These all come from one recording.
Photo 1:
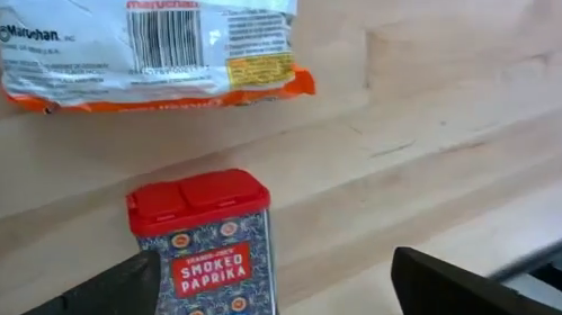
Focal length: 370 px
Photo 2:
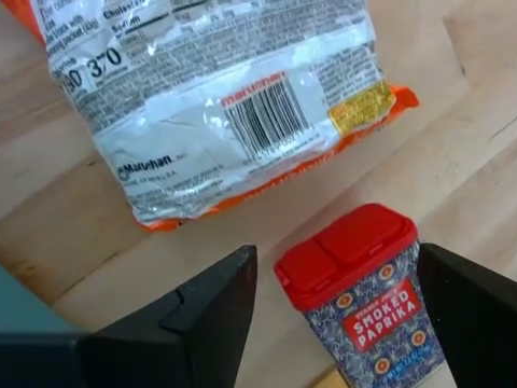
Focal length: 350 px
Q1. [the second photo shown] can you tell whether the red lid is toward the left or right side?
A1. right

